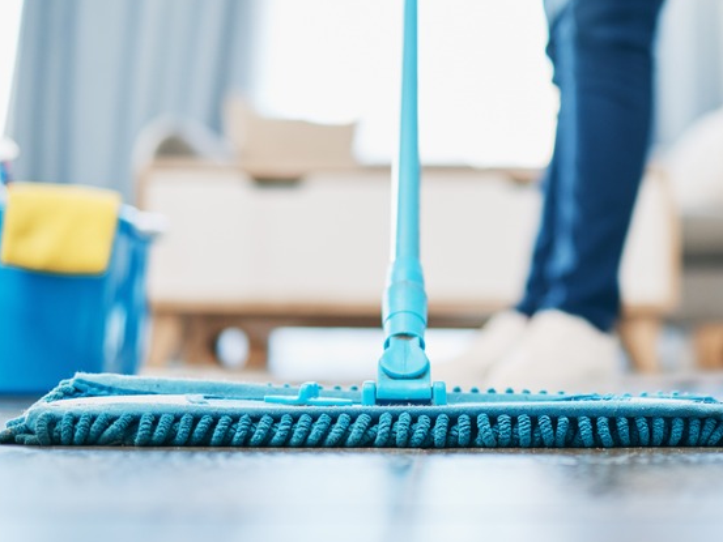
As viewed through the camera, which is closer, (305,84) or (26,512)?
(26,512)

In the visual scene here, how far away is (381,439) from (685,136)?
336 cm

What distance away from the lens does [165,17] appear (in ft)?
12.9

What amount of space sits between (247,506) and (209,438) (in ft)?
0.52

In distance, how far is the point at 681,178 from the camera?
276 cm

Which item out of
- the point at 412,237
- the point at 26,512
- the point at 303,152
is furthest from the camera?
the point at 303,152

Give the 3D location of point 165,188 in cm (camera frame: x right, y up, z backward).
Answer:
(-50, 21, -238)

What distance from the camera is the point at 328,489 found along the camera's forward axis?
369mm

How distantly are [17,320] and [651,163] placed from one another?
173 cm

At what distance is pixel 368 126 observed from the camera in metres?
3.98

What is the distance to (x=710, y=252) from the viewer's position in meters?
2.53

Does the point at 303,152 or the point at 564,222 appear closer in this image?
the point at 564,222

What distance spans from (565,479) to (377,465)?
0.30 ft

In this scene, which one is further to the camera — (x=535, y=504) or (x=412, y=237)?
(x=412, y=237)

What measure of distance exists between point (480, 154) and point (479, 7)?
60 centimetres

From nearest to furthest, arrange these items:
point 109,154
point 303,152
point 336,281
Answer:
point 336,281
point 303,152
point 109,154

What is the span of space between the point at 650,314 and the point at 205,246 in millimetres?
1125

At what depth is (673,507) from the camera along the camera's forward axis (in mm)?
327

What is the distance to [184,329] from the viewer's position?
2.52 m

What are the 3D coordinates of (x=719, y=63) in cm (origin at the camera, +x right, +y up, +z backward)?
(158, 92, -404)

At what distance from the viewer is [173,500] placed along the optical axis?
338 millimetres

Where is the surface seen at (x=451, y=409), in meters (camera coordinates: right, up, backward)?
(0.05, -0.07, -0.50)

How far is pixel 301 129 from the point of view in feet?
9.60
